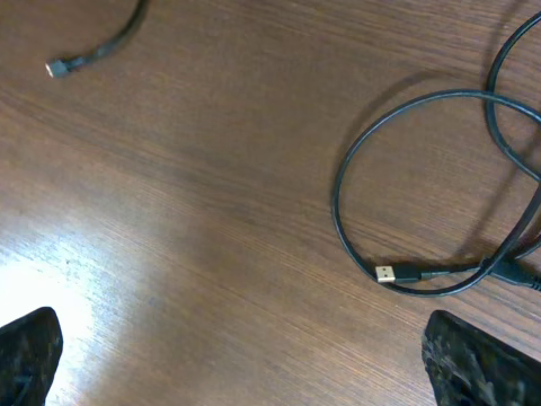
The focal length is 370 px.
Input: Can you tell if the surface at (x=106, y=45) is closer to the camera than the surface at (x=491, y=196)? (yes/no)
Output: no
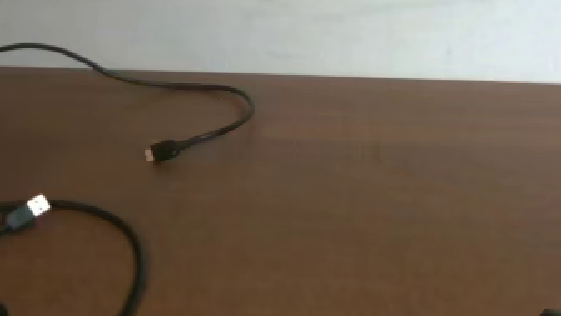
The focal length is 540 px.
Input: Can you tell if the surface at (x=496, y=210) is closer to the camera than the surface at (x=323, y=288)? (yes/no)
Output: no
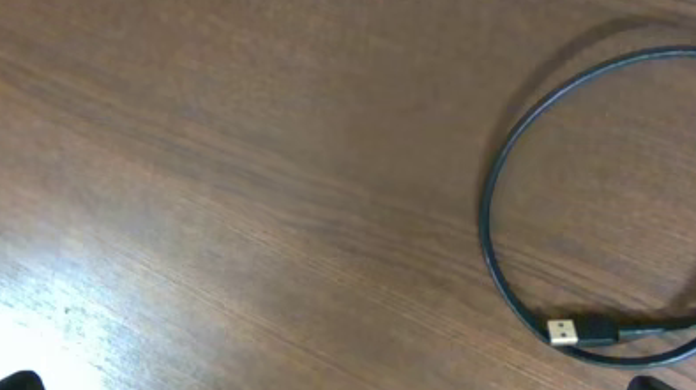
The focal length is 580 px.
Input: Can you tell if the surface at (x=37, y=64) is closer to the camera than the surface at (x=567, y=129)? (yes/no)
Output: no
